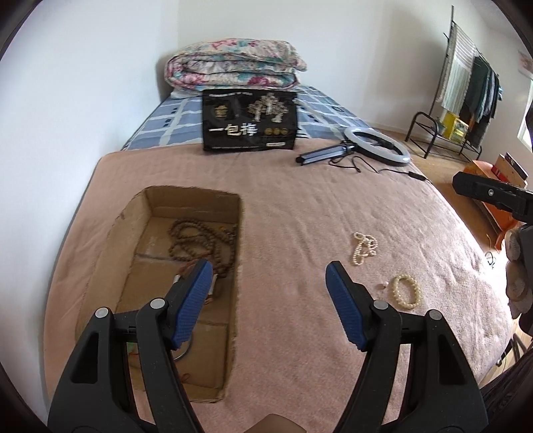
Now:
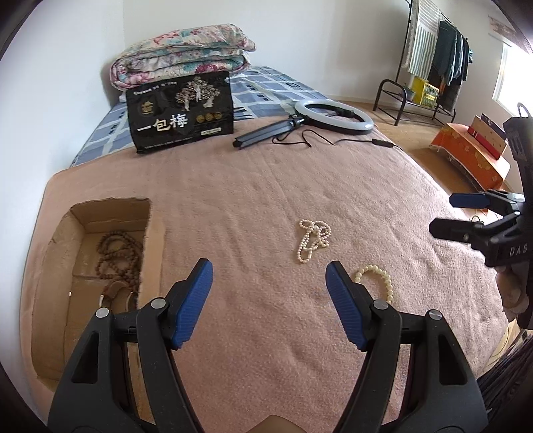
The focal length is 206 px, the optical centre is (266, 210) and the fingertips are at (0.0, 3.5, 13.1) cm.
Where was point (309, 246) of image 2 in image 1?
[361, 253]
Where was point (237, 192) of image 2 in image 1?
[303, 202]
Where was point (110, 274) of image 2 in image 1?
[186, 256]
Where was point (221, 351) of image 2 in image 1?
[292, 331]
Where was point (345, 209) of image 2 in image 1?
[387, 228]
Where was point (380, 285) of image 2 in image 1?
[411, 290]
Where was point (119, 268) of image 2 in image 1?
[196, 253]
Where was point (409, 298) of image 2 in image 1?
[431, 304]
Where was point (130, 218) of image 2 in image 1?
[208, 209]
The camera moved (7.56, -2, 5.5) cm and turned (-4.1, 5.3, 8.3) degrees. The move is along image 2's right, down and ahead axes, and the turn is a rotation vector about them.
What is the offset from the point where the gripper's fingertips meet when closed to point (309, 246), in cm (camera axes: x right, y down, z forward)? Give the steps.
In image 1: (361, 253)
Lens distortion: too large to triangulate
Depth ≈ 26.4 cm
Right of the camera = (x - centre x) * depth / focal length = (309 - 266) * 26.4 / 206 = 5.5 cm
Down from the camera = (y - centre y) * depth / focal length = (246 - 210) * 26.4 / 206 = 4.6 cm
Offset = (right, down, depth) - fingertips = (5.5, 4.6, 26.4) - (0.0, 3.5, 13.1) = (5.5, 1.1, 13.3) cm
Is that point where the fingertips would close? no
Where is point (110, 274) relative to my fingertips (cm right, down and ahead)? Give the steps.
In image 1: (186, 256)
Lens distortion: too large to triangulate
Depth ≈ 20.2 cm
Right of the camera ≈ -20.5 cm
Down from the camera ≈ 8.4 cm
Offset = (right, down, depth) - fingertips = (-20.5, 8.4, 20.2) - (0.0, 3.5, 13.1) = (-20.5, 4.9, 7.1) cm
Is that point where the fingertips would close? no
